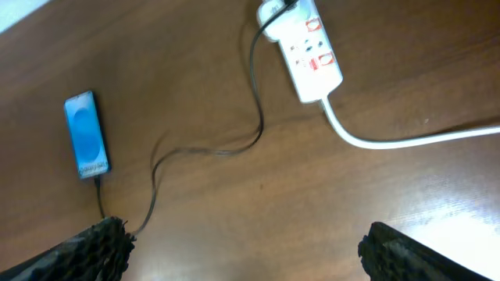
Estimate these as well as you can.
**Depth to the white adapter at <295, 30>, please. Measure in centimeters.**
37.6 cm

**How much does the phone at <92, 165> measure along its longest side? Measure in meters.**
0.164 m

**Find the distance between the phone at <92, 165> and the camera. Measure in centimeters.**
49.1 cm

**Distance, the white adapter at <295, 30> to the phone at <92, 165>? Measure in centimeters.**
44.5 cm

